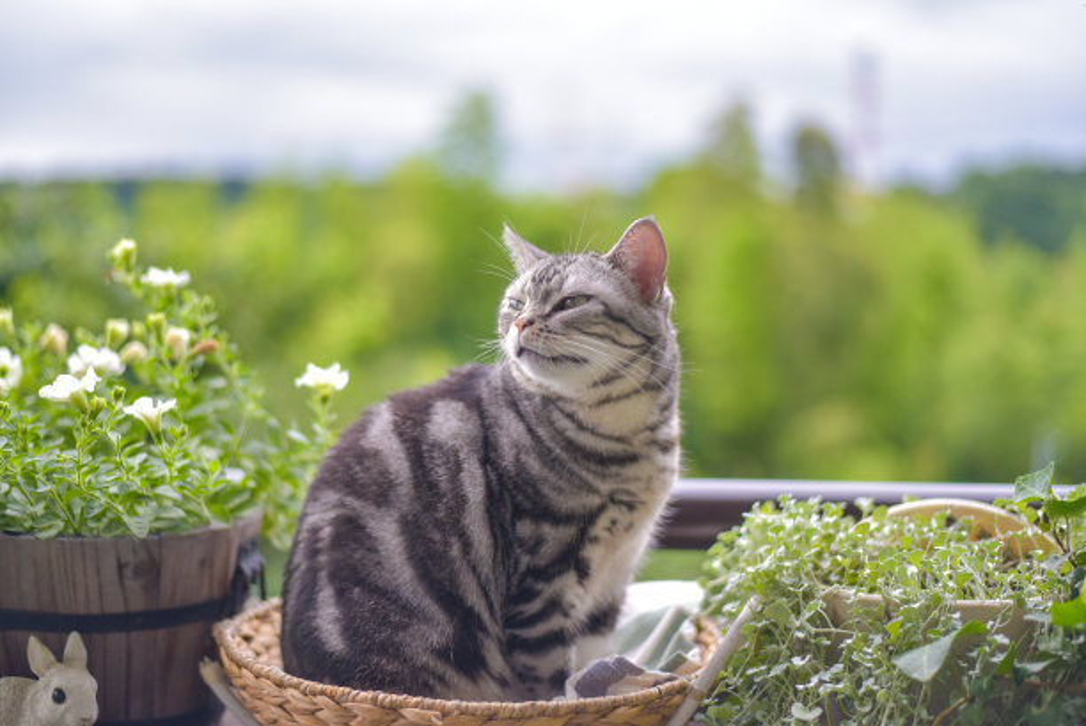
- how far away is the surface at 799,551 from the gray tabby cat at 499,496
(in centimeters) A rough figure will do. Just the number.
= 23
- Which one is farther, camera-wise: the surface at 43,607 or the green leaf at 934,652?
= surface at 43,607
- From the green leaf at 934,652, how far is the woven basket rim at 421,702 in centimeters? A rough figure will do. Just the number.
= 32
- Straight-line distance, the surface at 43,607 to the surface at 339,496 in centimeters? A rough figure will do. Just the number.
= 22
